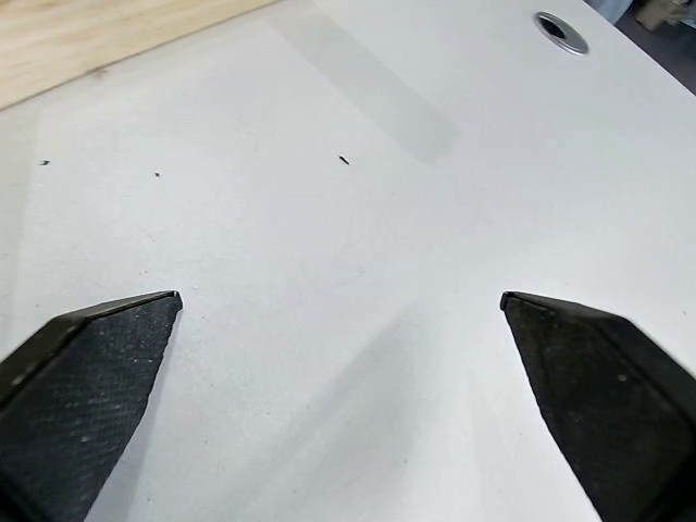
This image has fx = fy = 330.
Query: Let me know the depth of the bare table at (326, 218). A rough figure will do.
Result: 0.13 meters
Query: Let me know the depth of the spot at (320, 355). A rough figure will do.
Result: 0.11 meters
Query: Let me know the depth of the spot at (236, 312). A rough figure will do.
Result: 0.11 meters
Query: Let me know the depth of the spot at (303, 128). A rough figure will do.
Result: 0.15 meters
